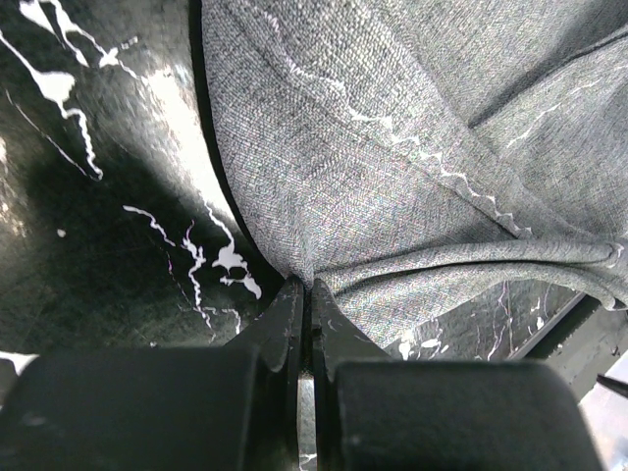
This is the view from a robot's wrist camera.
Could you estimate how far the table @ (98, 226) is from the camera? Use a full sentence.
The table @ (98, 226) has a depth from the camera of 111 millimetres.

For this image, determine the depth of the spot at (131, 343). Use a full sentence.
The photo places the spot at (131, 343) at a depth of 128 millimetres.

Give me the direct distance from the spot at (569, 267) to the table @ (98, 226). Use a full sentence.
The table @ (98, 226) lies at a distance from the spot at (569, 267) of about 223 millimetres.

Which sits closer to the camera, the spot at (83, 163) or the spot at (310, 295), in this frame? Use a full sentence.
Comparing how far the spot at (83, 163) and the spot at (310, 295) are from the camera, the nearer is the spot at (83, 163).

